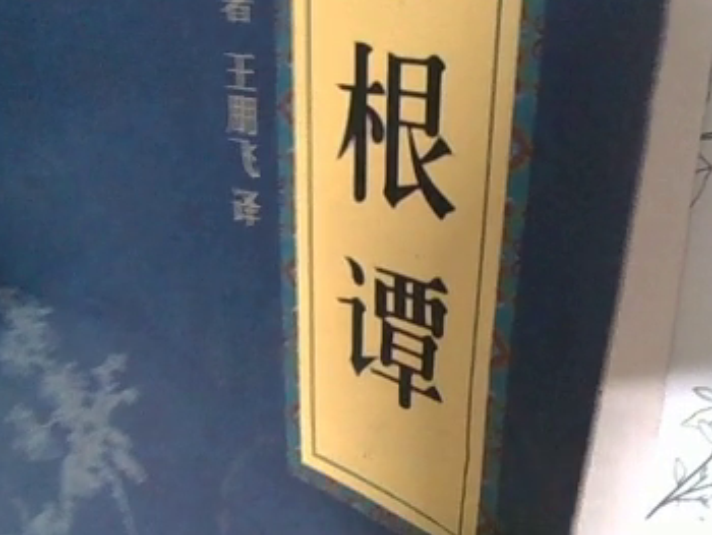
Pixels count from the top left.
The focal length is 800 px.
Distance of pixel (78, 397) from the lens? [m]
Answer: around 0.144 metres
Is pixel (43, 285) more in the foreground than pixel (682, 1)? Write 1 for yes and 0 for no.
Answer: 0
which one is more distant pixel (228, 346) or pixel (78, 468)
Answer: pixel (78, 468)
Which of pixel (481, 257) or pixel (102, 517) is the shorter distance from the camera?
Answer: pixel (481, 257)
